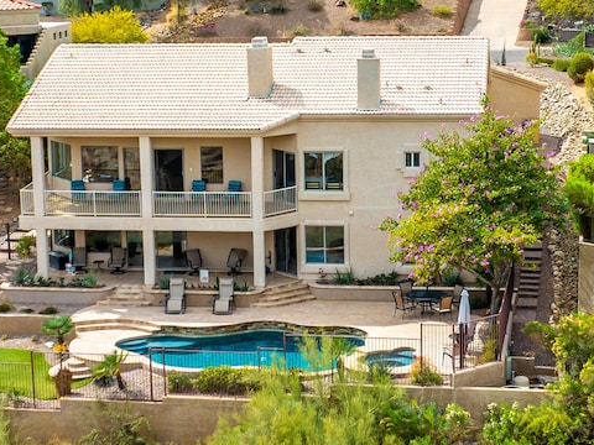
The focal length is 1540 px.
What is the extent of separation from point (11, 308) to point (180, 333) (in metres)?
6.05

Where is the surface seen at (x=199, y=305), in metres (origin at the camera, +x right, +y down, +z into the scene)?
(-3.04, 2.62, 48.19)

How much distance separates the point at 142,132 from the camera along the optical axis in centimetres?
4846

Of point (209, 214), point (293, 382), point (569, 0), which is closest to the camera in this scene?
point (293, 382)

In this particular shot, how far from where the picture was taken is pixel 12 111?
54827 millimetres

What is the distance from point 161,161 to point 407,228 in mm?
10875

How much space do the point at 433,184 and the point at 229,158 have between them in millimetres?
8767

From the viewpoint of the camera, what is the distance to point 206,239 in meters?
50.8

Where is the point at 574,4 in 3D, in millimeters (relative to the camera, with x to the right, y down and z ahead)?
(13280, -10445, 73979)

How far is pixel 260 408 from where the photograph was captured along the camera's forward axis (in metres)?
37.6

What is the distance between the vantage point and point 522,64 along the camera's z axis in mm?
68834

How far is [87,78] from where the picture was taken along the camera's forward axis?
5150 centimetres

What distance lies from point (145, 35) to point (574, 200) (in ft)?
115

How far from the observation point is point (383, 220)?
158ft

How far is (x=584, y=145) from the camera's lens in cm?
5455

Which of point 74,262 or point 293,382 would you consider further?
point 74,262

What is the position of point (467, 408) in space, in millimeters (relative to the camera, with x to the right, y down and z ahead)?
(4381, 4797, 39778)

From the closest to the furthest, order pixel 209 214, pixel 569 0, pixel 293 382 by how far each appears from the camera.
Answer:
pixel 293 382 → pixel 209 214 → pixel 569 0

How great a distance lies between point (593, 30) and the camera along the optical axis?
7230 centimetres

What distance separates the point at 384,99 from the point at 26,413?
15673 millimetres

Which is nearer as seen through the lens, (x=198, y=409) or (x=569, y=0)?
(x=198, y=409)

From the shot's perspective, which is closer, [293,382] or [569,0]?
[293,382]

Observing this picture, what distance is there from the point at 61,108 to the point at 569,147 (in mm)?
18515
